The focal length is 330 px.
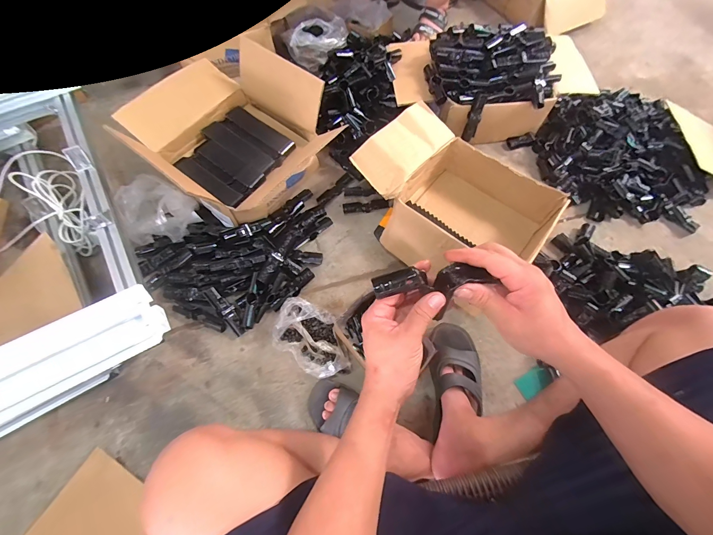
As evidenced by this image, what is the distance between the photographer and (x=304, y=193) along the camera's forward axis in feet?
3.021

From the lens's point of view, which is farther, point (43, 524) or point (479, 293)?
point (43, 524)

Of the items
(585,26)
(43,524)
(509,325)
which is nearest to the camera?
(509,325)

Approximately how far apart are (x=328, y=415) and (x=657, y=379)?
0.548 meters

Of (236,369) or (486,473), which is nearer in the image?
(486,473)

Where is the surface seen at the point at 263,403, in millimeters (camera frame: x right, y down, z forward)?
(-205, 301, 729)

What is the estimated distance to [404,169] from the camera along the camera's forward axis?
82.3 cm

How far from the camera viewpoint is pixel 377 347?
0.353 m

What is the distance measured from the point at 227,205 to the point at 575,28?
1566mm

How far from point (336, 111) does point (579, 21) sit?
1138 mm

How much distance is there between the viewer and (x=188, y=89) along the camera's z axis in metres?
0.932

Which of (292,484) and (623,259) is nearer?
(292,484)

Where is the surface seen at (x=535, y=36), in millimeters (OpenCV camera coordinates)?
(508, -658, 935)

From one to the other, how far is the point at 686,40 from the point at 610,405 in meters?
1.679

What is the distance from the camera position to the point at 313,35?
3.642 feet

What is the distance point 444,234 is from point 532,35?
27.25 inches

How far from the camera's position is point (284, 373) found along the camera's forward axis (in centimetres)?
75.3

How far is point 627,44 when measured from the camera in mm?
1251

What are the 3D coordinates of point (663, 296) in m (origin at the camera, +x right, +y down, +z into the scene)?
(0.669, 0.064, 0.717)

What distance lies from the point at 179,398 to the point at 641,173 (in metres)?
1.309

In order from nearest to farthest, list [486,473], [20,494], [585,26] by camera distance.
[486,473] < [20,494] < [585,26]

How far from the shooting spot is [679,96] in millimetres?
1135

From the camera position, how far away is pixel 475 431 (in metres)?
0.568
